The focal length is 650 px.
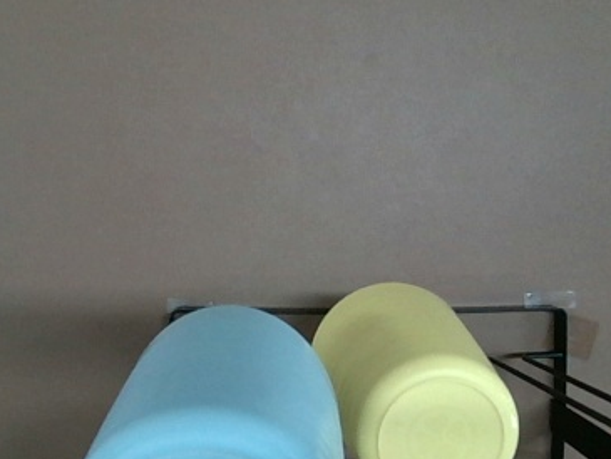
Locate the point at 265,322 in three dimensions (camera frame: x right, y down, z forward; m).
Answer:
(-0.012, 0.028, 0.197)

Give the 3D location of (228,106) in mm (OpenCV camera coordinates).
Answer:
(-45, -70, 374)

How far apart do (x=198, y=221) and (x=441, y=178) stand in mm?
144

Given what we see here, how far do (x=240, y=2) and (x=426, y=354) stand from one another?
0.789ft

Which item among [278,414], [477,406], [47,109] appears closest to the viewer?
[278,414]

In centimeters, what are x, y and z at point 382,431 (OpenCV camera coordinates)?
(2.6, 6.9, 22.1)

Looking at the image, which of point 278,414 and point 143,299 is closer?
point 278,414

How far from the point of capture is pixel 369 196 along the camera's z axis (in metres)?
0.38

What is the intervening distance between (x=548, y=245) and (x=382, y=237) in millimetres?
99

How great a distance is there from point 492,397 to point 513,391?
189mm

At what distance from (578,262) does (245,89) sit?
221 mm

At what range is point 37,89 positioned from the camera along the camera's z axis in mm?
364

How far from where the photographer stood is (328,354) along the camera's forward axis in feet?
0.87

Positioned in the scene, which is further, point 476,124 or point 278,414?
point 476,124

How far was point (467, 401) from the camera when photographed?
22.0 cm

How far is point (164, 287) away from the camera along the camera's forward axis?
37.3cm

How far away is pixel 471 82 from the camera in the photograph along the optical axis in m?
0.39

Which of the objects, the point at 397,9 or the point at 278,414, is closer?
the point at 278,414

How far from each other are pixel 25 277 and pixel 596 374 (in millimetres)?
345

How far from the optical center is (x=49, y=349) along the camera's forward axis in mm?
368

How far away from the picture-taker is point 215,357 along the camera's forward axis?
157 mm

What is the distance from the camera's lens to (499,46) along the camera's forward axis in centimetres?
38.9

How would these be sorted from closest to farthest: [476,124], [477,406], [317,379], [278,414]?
1. [278,414]
2. [317,379]
3. [477,406]
4. [476,124]
